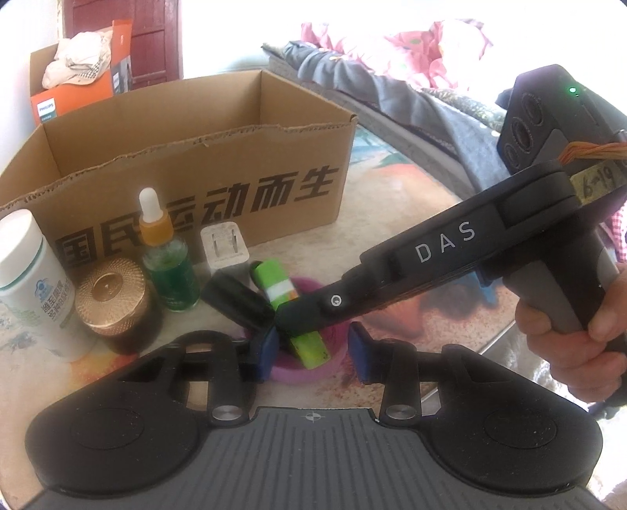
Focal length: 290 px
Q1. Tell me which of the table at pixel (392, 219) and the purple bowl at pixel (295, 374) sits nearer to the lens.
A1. The purple bowl is closest.

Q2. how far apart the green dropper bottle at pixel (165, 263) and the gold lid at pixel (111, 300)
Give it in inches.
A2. Estimated: 1.7 in.

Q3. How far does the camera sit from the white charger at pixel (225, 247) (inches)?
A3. 7.1 in from the camera.

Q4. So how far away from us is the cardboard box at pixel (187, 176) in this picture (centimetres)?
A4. The depth is 16.3 cm.

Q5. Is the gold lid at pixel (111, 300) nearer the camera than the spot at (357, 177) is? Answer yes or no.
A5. yes

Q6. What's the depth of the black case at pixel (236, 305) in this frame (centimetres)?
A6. It's roughly 14.8 cm from the lens.

